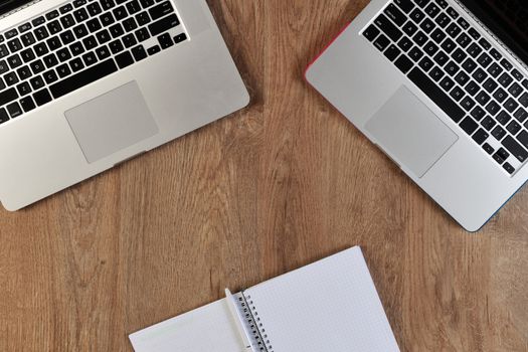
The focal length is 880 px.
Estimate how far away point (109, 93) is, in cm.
117.4
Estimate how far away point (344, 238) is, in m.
1.22
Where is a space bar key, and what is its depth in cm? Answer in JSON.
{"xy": [83, 78], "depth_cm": 116.8}
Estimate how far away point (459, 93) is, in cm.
117.0
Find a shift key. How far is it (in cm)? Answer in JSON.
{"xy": [163, 24], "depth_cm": 116.2}
